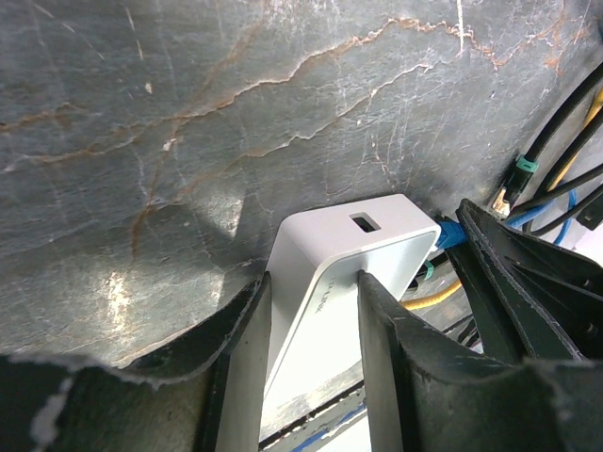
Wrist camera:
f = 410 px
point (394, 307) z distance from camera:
102 millimeters
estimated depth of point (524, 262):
199 millimeters
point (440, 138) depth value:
165 millimeters
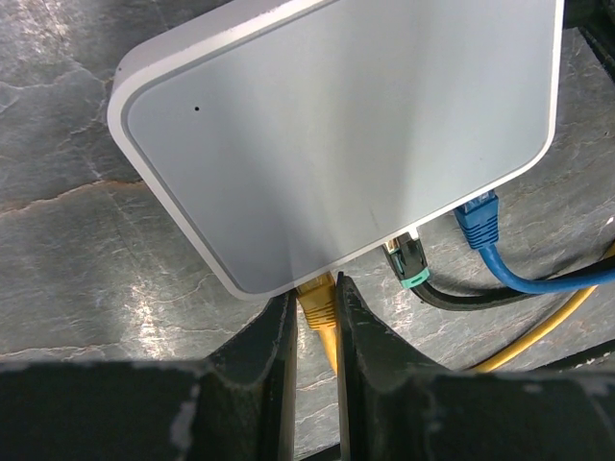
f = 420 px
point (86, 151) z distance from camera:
104 millimeters
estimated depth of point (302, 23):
80 millimeters
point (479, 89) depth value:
99 millimeters
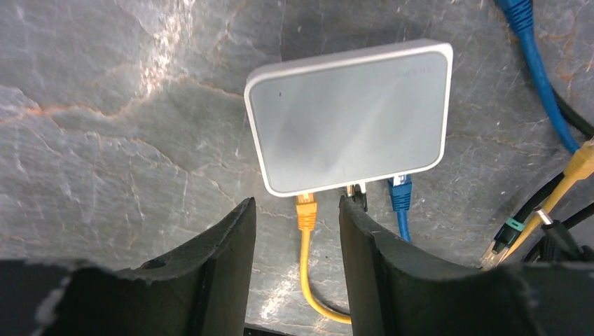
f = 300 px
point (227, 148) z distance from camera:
181 millimeters
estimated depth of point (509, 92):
185 millimeters
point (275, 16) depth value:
148 millimeters
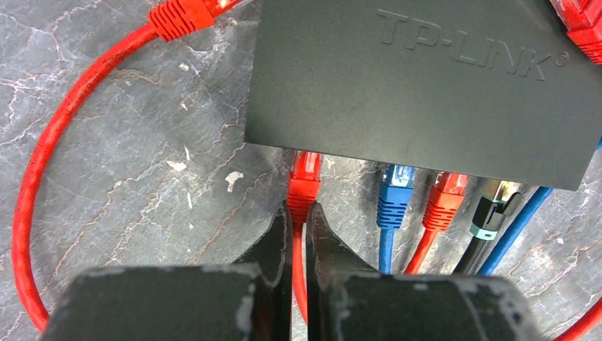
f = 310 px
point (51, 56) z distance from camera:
120 millimeters
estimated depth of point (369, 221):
162 millimeters
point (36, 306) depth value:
139 millimeters
